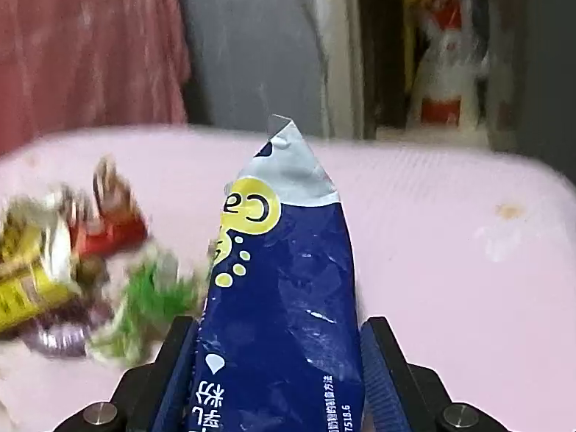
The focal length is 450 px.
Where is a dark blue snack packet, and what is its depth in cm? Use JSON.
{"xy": [276, 397], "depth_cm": 9.7}
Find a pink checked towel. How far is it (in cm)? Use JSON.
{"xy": [15, 38], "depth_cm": 37.9}
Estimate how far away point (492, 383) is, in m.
0.13
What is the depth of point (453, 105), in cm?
145.6
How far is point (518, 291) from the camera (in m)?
0.16
